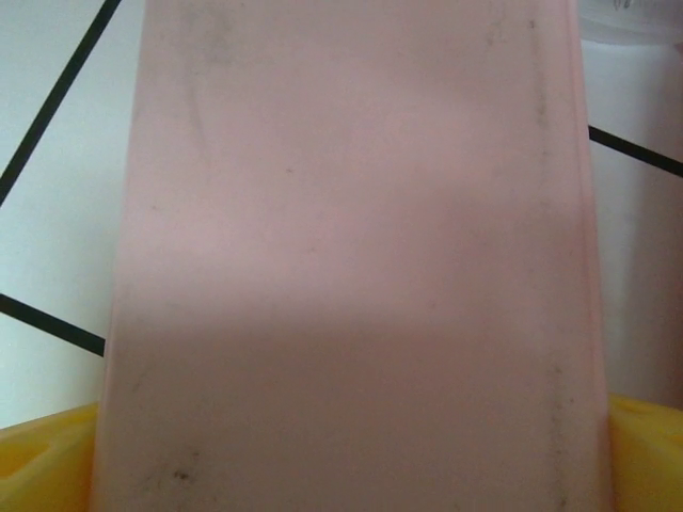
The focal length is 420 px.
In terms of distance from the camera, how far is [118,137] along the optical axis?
10.7 cm

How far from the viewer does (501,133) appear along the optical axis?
0.08 metres

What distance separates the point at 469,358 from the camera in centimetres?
7.3

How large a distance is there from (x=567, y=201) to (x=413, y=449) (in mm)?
53

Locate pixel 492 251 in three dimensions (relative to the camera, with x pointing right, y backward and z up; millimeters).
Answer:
(27, -76, 2)

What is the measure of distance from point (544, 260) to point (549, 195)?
13 mm

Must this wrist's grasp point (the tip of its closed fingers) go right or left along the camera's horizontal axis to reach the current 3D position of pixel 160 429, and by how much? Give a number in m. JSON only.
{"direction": "left", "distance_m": 0.032}

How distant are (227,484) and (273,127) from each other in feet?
0.21

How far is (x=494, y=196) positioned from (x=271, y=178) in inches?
1.63

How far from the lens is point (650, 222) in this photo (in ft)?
0.35

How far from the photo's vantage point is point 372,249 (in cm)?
7.5

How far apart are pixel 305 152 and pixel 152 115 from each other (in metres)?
0.03

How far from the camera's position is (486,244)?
3.00 inches

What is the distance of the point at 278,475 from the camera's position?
69 mm

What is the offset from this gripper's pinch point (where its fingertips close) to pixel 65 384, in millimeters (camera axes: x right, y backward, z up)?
(-66, -4, 6)

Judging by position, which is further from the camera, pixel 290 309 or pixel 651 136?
pixel 651 136

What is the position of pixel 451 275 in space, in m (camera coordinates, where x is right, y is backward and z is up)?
(0.020, -0.075, -0.003)

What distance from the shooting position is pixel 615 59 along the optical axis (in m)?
0.12

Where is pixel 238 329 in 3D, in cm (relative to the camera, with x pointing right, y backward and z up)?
(-1.8, -7.2, -1.2)

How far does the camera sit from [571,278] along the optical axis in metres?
0.08

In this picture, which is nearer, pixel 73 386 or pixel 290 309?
pixel 290 309

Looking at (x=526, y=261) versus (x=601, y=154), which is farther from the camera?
(x=601, y=154)

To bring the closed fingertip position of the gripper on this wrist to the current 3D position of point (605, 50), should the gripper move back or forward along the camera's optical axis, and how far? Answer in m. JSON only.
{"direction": "forward", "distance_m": 0.023}

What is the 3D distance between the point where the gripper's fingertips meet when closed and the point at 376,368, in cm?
2.7

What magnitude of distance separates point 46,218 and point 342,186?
77 millimetres
